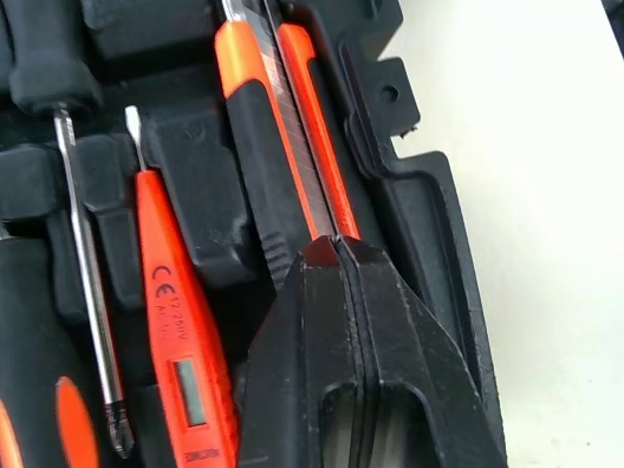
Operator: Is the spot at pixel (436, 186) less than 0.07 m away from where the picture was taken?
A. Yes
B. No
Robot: B. No
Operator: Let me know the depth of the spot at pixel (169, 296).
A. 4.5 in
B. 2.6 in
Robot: A. 4.5 in
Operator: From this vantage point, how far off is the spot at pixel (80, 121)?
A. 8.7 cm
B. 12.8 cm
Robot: B. 12.8 cm
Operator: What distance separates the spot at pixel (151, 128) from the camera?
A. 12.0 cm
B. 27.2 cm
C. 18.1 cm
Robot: A. 12.0 cm
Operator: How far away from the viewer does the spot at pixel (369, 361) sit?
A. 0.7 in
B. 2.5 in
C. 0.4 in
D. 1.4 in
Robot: B. 2.5 in
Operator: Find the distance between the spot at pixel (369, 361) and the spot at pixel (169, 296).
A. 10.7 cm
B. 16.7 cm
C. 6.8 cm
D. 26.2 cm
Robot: C. 6.8 cm
